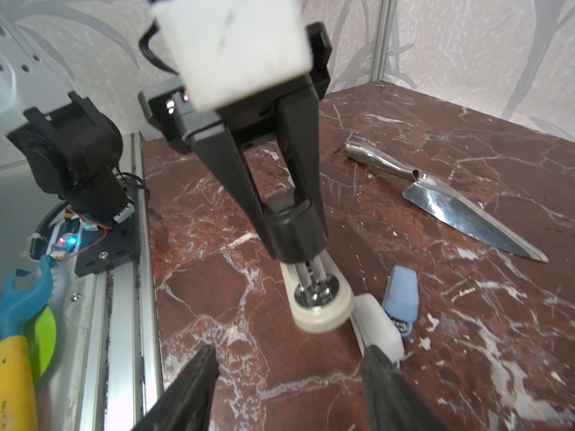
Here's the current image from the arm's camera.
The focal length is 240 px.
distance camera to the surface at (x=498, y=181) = 37 cm
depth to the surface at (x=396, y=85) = 72 cm
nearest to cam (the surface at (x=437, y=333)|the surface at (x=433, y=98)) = The surface at (x=437, y=333)
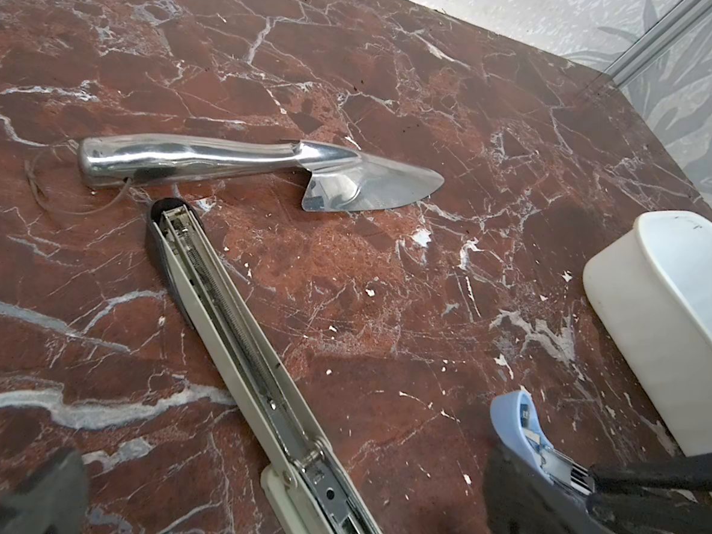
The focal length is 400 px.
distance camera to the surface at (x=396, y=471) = 24 cm
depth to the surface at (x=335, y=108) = 36 cm
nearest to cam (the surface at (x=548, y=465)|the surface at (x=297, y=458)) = The surface at (x=297, y=458)
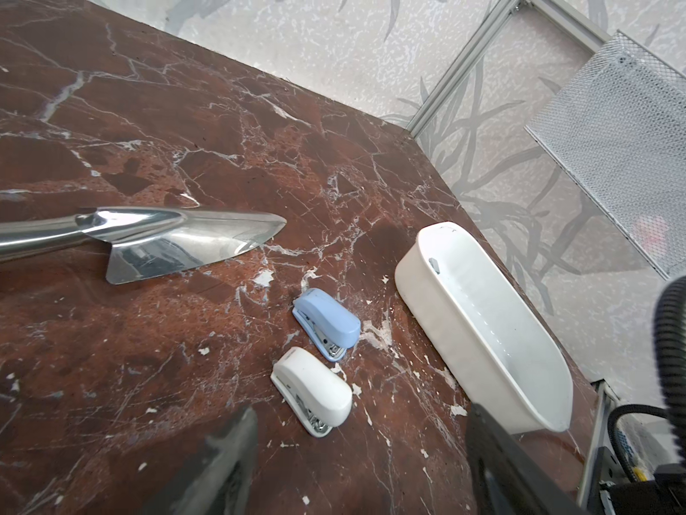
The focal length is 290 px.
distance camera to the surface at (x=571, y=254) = 60 cm
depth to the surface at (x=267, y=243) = 29 cm
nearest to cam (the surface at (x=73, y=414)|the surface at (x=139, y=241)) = The surface at (x=73, y=414)
